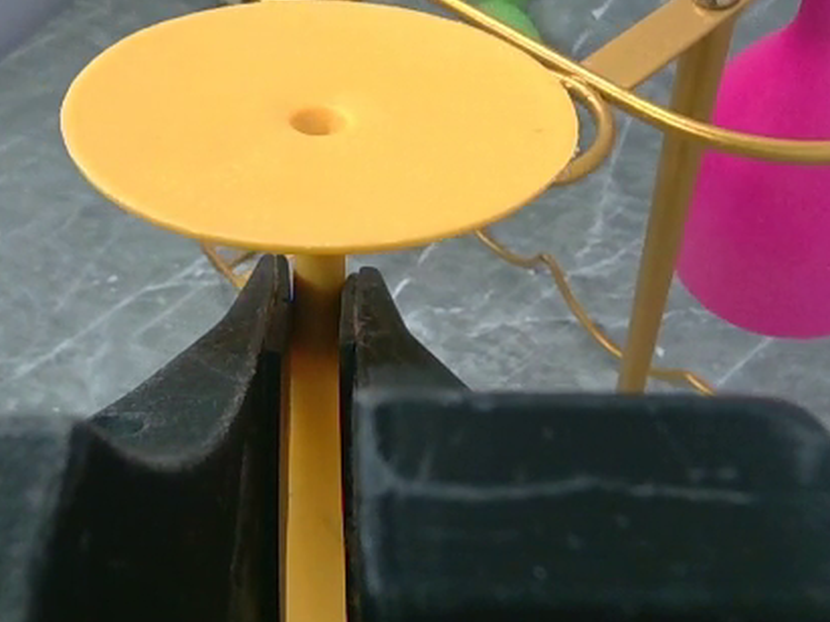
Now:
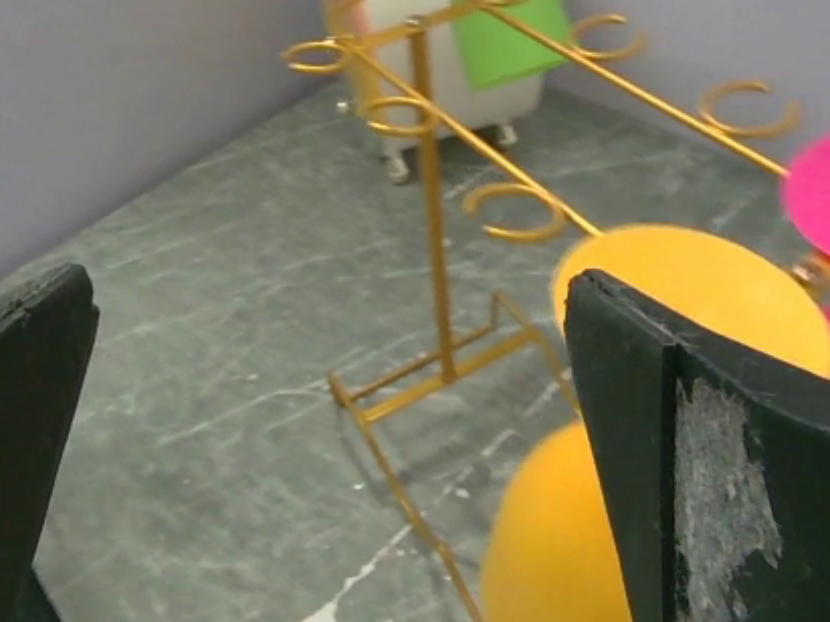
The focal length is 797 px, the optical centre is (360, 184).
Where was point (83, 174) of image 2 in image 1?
out of view
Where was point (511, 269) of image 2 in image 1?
hidden
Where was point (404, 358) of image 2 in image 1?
hidden
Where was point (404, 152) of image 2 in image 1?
out of view
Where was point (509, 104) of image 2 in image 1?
out of view
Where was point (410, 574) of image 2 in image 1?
hidden
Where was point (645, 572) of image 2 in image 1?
on the gripper
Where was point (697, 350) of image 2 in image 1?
on the gripper
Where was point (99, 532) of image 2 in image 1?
out of view
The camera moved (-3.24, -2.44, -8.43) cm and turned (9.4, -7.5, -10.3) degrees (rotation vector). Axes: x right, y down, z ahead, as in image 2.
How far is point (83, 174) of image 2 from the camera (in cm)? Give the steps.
Same point in image 1: out of view, so can't triangulate
Depth by eye: about 88.2 cm
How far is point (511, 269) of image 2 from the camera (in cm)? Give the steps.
Same point in image 1: hidden, so can't triangulate
Depth by eye: about 71.9 cm
